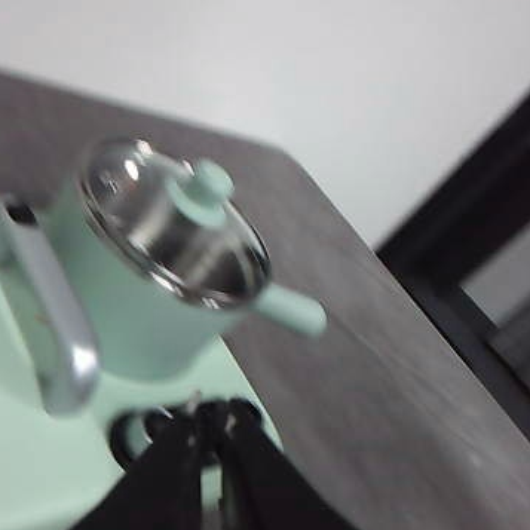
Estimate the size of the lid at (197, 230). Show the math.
True span ≈ 15.0 cm
Opposite edges: (88, 160), (269, 276)
Span in pixels = sqrt((269 - 88)^2 + (276 - 160)^2) = 215 px
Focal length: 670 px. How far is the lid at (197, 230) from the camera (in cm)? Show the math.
Depth = focal length * true span / span in pixels = 670 * 15.0 / 215 = 46.7 cm
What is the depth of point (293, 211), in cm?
101.9
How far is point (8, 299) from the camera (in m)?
0.394
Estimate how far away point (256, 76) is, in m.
1.011
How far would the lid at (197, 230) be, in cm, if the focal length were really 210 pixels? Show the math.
Depth = focal length * true span / span in pixels = 210 * 15.0 / 215 = 14.7 cm
